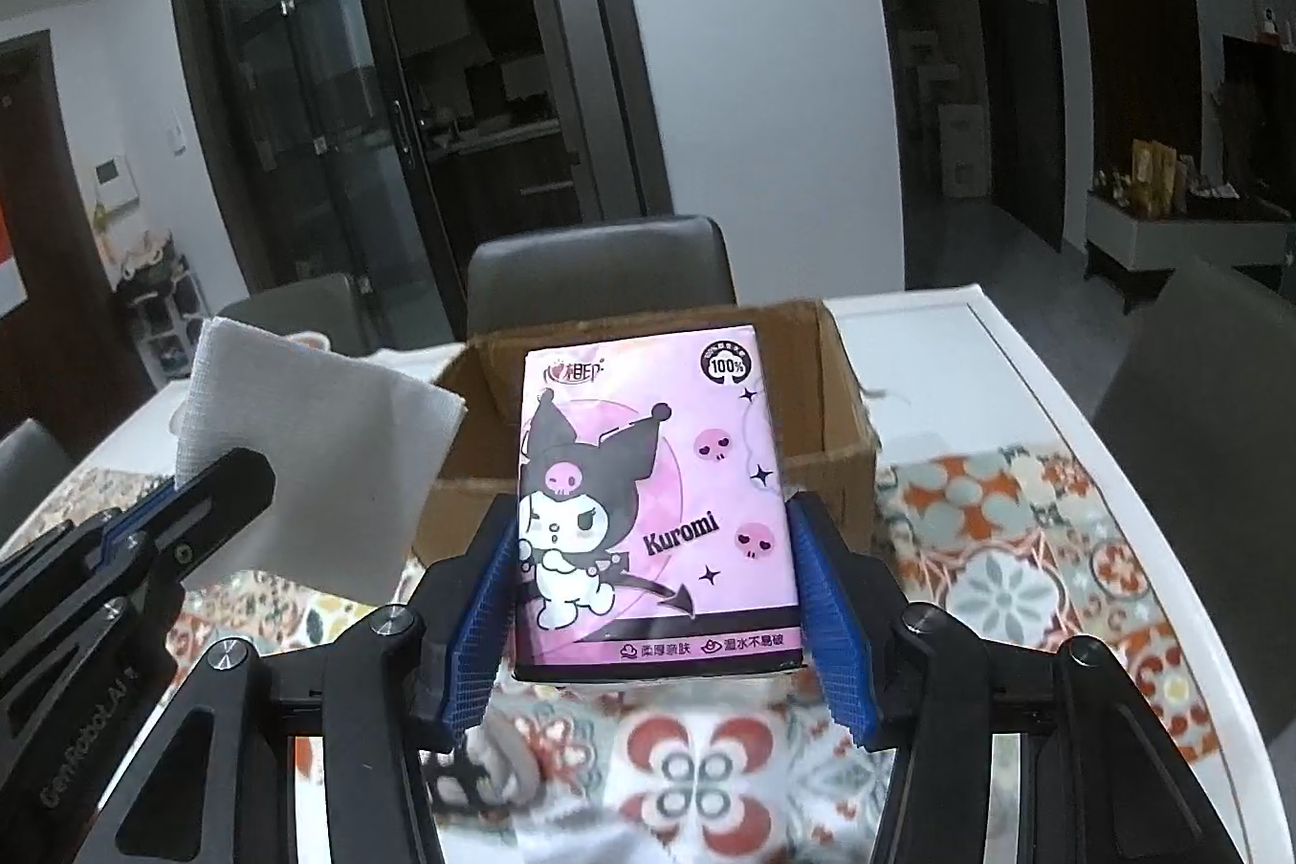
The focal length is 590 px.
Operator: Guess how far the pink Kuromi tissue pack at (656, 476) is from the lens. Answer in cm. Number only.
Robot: 11.2
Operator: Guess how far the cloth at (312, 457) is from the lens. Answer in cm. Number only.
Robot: 14.0
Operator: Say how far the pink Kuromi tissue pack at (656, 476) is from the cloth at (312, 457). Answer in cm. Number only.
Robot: 9.8
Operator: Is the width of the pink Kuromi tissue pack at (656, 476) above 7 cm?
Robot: No
